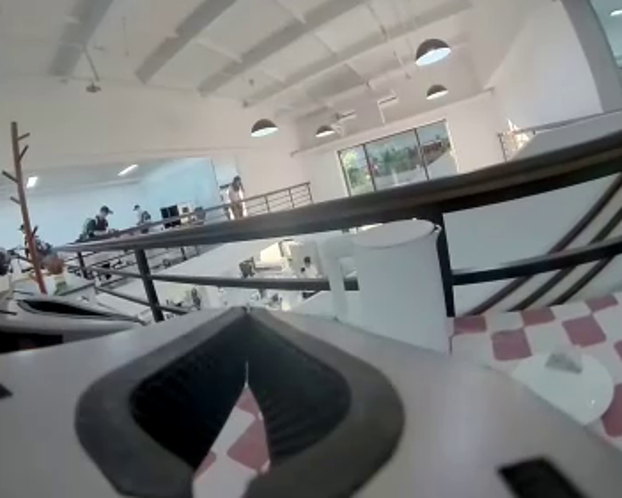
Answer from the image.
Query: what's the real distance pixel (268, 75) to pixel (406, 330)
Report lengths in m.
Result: About 5.90 m.
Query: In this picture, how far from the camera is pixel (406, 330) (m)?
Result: Around 0.46 m.
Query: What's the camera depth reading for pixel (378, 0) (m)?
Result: Estimated at 3.12 m.
